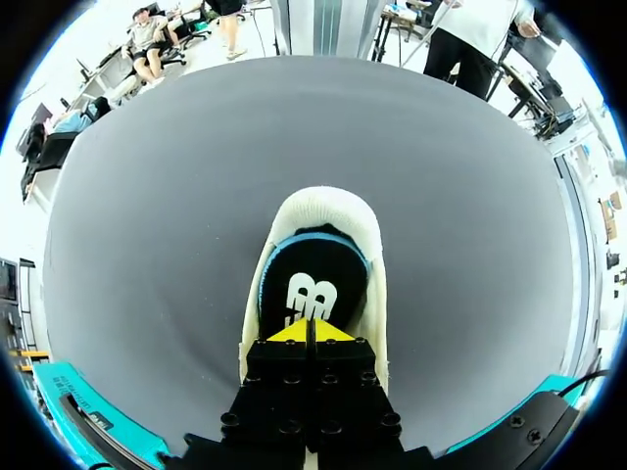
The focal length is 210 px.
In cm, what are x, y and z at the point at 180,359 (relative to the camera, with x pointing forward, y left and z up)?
(16.6, 14.4, -13.2)

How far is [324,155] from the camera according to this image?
216 millimetres

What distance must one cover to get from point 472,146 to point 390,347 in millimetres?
316

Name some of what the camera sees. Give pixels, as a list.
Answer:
- black insole (309, 274)

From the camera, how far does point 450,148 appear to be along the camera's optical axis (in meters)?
0.225

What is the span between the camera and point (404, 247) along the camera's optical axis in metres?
0.194

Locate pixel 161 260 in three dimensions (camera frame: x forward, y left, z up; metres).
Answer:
(0.190, 0.171, -0.024)

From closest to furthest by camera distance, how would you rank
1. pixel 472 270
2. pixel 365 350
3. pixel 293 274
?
pixel 365 350 → pixel 293 274 → pixel 472 270

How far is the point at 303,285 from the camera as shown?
10.7 cm

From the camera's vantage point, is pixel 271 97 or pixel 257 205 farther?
pixel 271 97

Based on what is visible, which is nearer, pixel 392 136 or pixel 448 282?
pixel 448 282

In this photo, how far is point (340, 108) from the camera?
234mm

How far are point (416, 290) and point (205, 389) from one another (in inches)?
9.80

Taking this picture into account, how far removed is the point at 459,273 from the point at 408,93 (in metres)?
0.285

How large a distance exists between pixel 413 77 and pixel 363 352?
1.426 feet

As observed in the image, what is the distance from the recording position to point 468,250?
0.634 feet

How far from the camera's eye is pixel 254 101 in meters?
0.238

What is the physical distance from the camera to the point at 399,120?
23.1 centimetres
